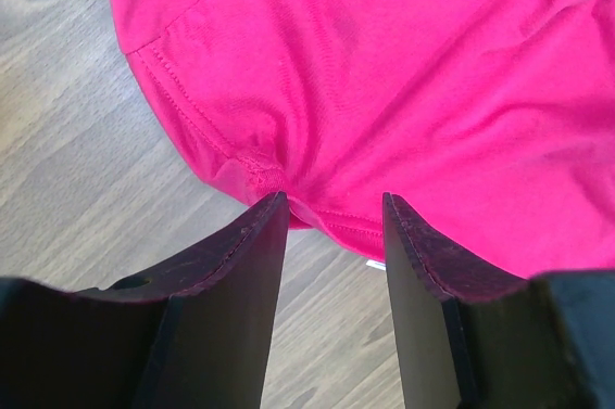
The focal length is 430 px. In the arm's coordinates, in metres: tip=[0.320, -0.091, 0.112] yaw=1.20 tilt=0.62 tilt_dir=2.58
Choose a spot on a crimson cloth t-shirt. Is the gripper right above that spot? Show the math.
Crimson cloth t-shirt: pixel (472, 51)
Spot straight below the gripper: (318, 137)
Gap right in the picture ≈ 0.084 m
Gap up in the picture ≈ 0.046 m
Picture right, in the arm's axes = (cos(yaw), sin(yaw)) = (cos(1.20), sin(1.20)) = (0.362, 0.932)
Picture up, in the arm's axes = (-sin(yaw), cos(yaw)) = (-0.932, 0.362)
Move = gap right · picture right + gap up · picture up = 0.084 · (0.362, 0.932) + 0.046 · (-0.932, 0.362) = (-0.012, 0.095) m
New position = tip + move = (0.320, -0.091) + (-0.012, 0.095) = (0.308, 0.004) m
Distance to move = √((-0.012)² + 0.095²) = 0.096 m
Lined up (within 0.02 m)? 0.096 ≥ 0.02, so no
